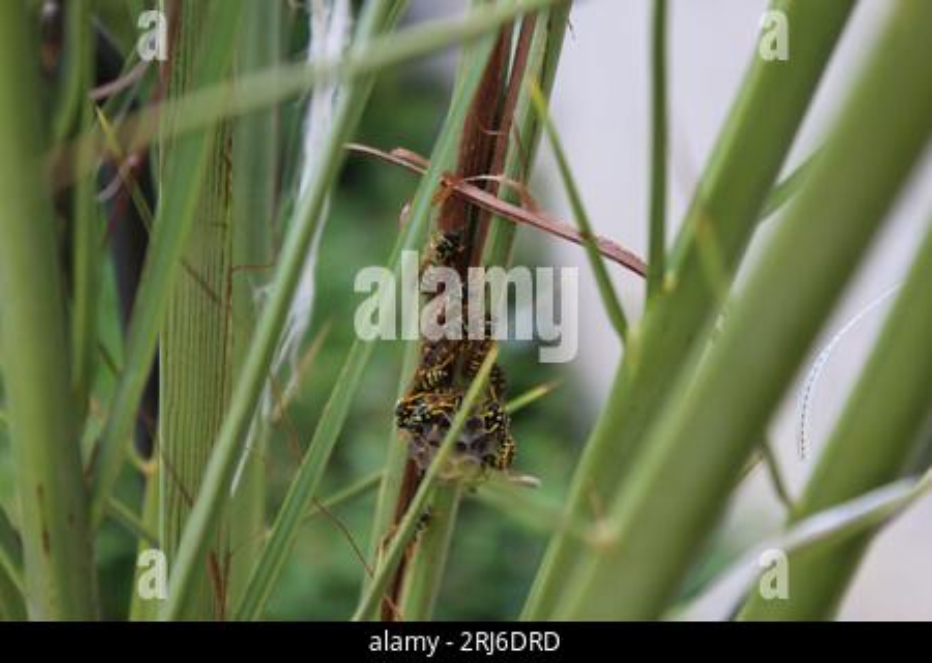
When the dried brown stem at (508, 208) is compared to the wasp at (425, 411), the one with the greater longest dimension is the dried brown stem.
